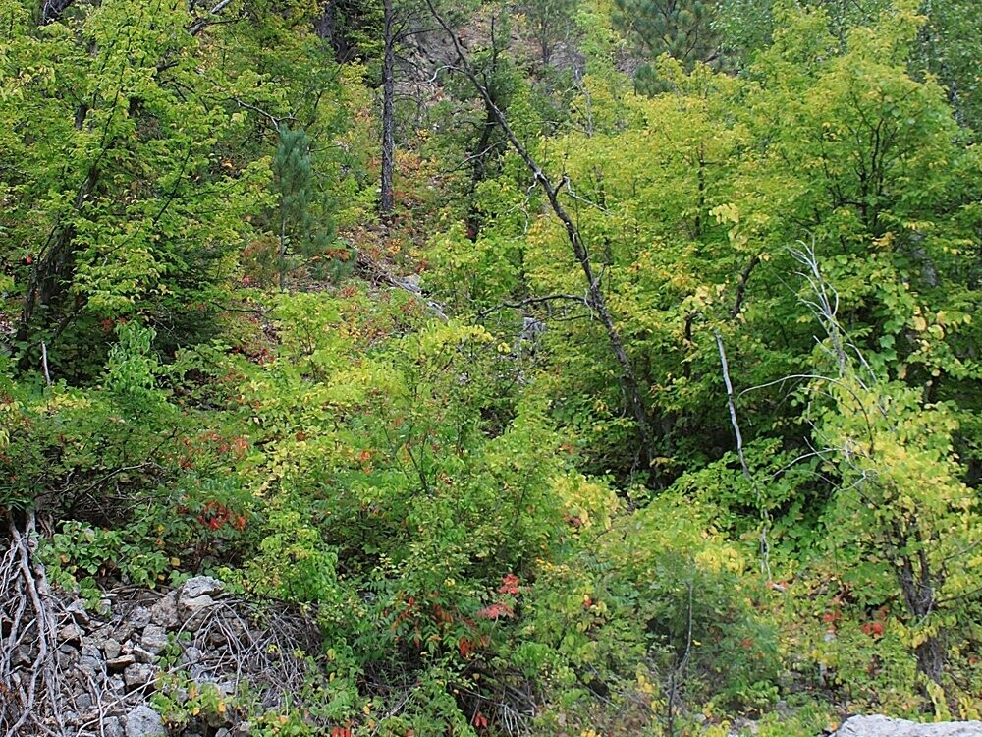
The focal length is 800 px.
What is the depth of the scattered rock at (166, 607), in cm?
470.7
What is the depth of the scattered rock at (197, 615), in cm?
471.1
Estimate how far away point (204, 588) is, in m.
4.883
